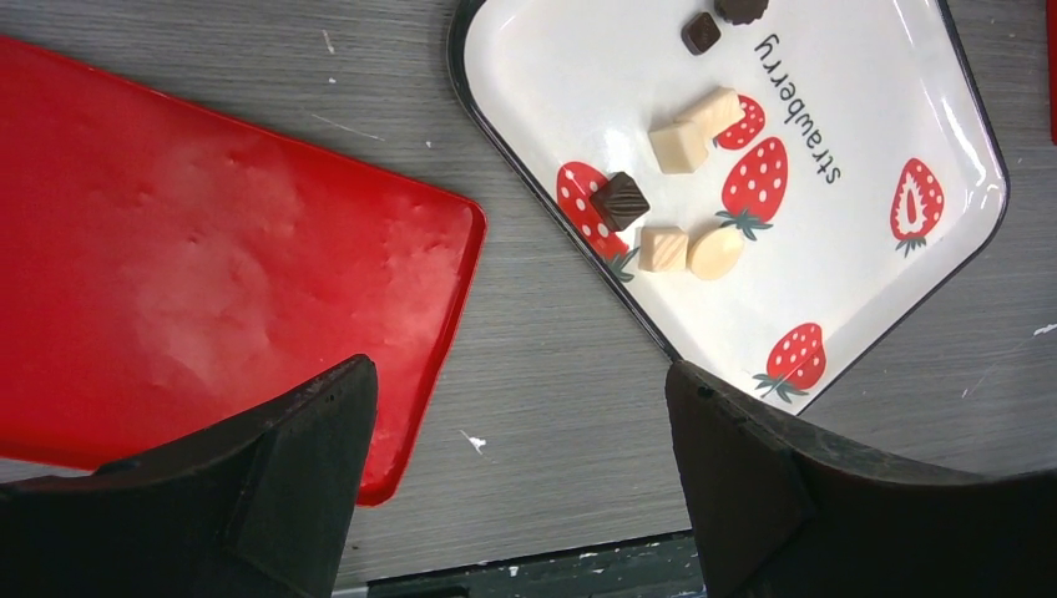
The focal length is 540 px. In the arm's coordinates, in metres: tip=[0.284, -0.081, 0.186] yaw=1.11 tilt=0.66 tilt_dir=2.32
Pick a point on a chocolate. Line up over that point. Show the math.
Chocolate: pixel (622, 206)
Going straight down, the gripper lands at: (445, 258)
Gap right in the picture ≈ 0.100 m
Gap up in the picture ≈ 0.028 m
Picture right, in the arm's axes = (cos(yaw), sin(yaw)) = (cos(1.11), sin(1.11)) = (0.445, 0.896)
Picture up, in the arm's axes = (-sin(yaw), cos(yaw)) = (-0.896, 0.445)
Move = gap right · picture right + gap up · picture up = 0.100 · (0.445, 0.896) + 0.028 · (-0.896, 0.445) = (0.019, 0.102) m
New position = tip + move = (0.284, -0.081) + (0.019, 0.102) = (0.303, 0.021) m
Length of the move = √(0.019² + 0.102²) = 0.104 m
Lined up before the move (within 0.02 m)? 0.104 ≥ 0.02, so no
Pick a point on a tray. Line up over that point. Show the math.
Tray: pixel (573, 71)
Going straight down, the gripper lands at: (445, 258)
Gap right in the picture ≈ 0.074 m
Gap up in the picture ≈ 0.101 m
Picture right, in the arm's axes = (cos(yaw), sin(yaw)) = (cos(1.11), sin(1.11)) = (0.445, 0.896)
Picture up, in the arm's axes = (-sin(yaw), cos(yaw)) = (-0.896, 0.445)
Move = gap right · picture right + gap up · picture up = 0.074 · (0.445, 0.896) + 0.101 · (-0.896, 0.445) = (-0.058, 0.111) m
New position = tip + move = (0.284, -0.081) + (-0.058, 0.111) = (0.226, 0.030) m
Length of the move = √((-0.058)² + 0.111²) = 0.125 m
Lined up before the move (within 0.02 m)? 0.125 ≥ 0.02, so no
